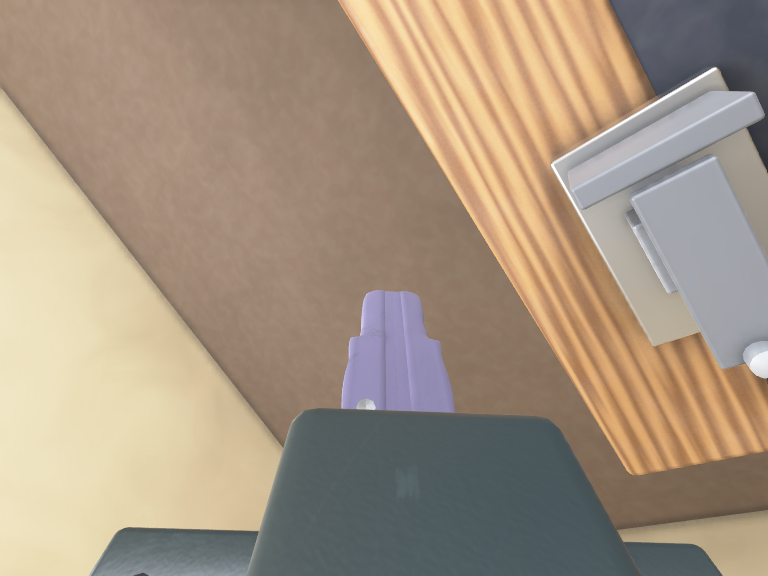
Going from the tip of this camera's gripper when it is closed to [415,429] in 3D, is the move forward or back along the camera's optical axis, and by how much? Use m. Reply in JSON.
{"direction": "back", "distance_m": 0.122}

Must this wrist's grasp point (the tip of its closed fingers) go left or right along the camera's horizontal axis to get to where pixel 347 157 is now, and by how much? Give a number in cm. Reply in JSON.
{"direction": "left", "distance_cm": 11.0}

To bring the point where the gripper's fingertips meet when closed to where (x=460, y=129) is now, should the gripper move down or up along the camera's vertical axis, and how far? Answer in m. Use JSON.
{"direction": "up", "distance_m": 0.174}

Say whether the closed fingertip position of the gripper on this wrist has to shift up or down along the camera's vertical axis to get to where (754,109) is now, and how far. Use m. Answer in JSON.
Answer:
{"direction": "up", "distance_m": 0.123}

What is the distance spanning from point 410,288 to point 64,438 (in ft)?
3.796

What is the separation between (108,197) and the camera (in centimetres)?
165.2

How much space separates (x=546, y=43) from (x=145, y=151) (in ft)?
4.947

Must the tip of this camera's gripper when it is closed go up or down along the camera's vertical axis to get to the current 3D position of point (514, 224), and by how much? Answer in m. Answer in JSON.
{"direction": "up", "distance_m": 0.078}

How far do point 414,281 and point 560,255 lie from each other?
0.893 m

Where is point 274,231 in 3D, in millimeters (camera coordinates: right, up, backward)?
(-372, 192, -1454)

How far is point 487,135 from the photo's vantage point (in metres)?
0.440

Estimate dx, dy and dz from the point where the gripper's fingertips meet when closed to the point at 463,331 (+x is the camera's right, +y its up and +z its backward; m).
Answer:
(0.250, -0.130, -1.195)

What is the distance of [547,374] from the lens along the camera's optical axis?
132.4cm

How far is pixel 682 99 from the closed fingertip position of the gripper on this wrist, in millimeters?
344

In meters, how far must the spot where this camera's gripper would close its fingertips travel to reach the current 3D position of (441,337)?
1.255

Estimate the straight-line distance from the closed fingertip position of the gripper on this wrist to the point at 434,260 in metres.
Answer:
1.144

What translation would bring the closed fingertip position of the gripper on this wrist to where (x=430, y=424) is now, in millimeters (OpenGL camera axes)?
(2, -6, 121)

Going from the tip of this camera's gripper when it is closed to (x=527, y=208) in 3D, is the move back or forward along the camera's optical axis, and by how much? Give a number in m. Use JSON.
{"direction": "forward", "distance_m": 0.287}

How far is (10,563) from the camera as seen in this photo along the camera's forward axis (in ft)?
3.634

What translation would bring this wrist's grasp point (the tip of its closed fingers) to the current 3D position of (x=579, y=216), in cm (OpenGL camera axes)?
(18.6, 7.8, -24.6)
